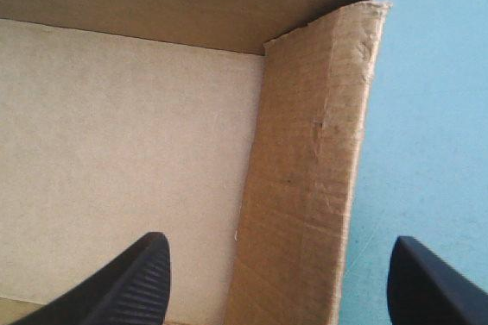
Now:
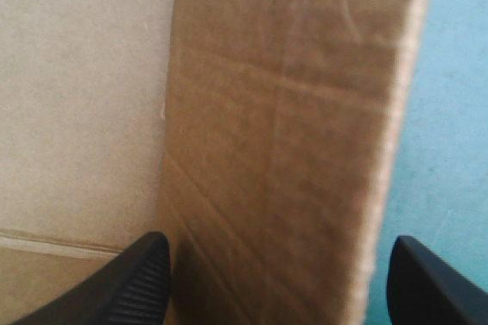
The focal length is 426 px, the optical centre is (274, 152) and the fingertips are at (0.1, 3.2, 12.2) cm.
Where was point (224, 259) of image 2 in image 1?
[278, 308]
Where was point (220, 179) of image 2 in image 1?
[275, 269]
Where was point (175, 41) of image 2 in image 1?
[247, 198]
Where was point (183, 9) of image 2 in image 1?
[254, 183]
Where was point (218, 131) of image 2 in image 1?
[274, 245]
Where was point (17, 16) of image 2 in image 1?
[152, 181]
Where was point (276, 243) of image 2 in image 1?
[303, 293]
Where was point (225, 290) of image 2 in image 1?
[278, 324]
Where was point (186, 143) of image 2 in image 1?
[252, 253]
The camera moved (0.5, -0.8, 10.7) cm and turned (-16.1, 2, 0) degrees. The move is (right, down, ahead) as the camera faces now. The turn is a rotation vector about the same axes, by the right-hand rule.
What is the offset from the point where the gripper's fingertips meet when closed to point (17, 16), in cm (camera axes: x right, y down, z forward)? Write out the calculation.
In image 1: (152, 181)
Lens distortion: small
With the camera's turn undone = (152, 181) rotated by (16.1, -2, 0) degrees = (133, 59)
Disparity in x = 133 − 17 = 116 px
Pixels from centre = 133 − 274 = -141 px
Depth = (focal length × move right − pixels from centre × move ahead) / disparity = (426 × 0.5 − (-141) × 10.7) / 116 = (213 − (-1508.7)) / 116 = 1721.7 / 116 = 14.8 cm
Right of the camera = (x − centre x) × depth / focal length = (17 − 274) × 14.8 / 426 = -8.9 cm
Down from the camera = (y − centre y) × depth / focal length = (16 − 152) × 14.8 / 426 = -4.7 cm
Offset = (right, down, depth) − fingertips = (-8.9, -4.7, 14.8) − (0.1, 3.2, 12.2) = (-9.0, -7.9, 2.6) cm
Would closing now pinch that exact spot? no
